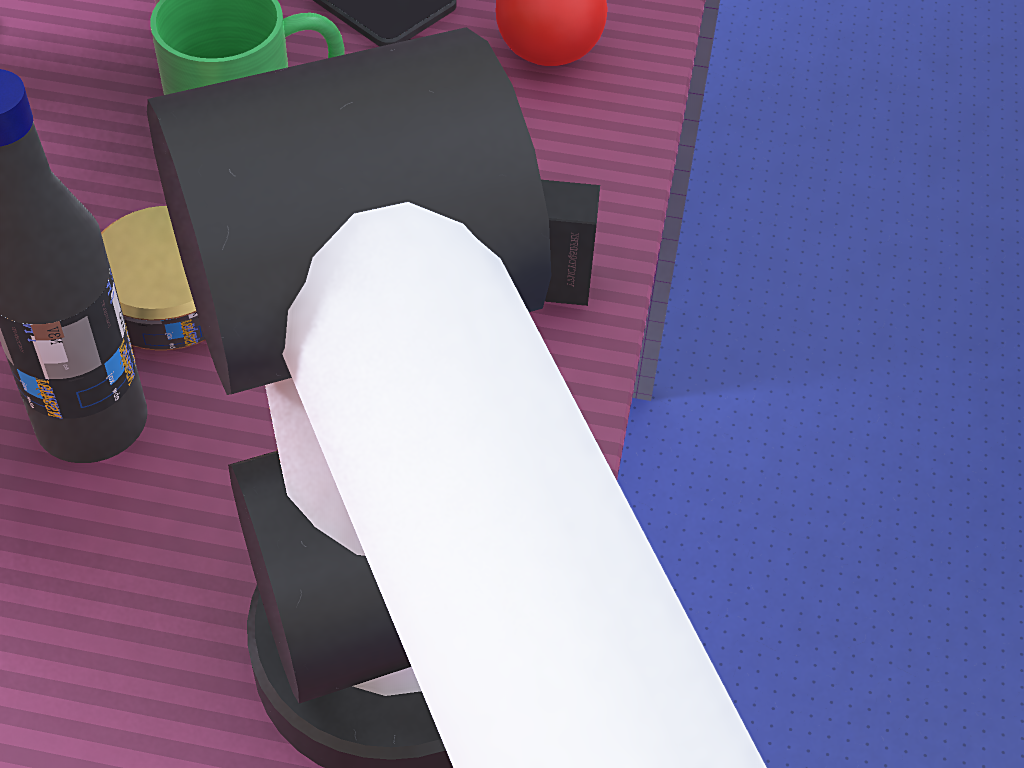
- distance from camera to point (x=867, y=632): 166.6 cm
- depth reading for point (x=447, y=137): 50.4 cm
- farther object (point (x=239, y=444) | point (x=341, y=697)): Point (x=239, y=444)
